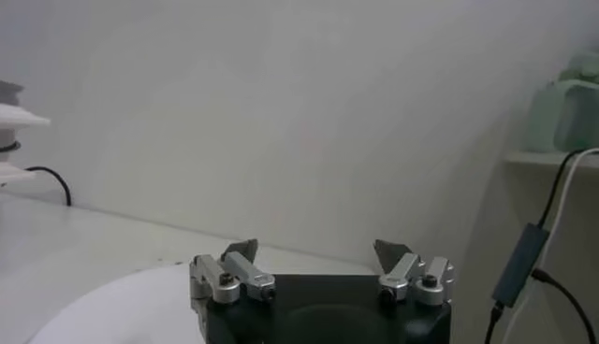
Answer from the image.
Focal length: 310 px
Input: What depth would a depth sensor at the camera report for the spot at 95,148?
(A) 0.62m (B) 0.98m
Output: (A)
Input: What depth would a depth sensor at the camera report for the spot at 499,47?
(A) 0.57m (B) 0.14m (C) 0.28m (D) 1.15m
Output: (A)
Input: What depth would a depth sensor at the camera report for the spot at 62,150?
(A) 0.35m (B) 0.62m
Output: (B)
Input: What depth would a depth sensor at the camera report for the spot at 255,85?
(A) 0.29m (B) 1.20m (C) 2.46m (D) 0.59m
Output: (D)
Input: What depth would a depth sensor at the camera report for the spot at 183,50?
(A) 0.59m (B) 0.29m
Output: (A)
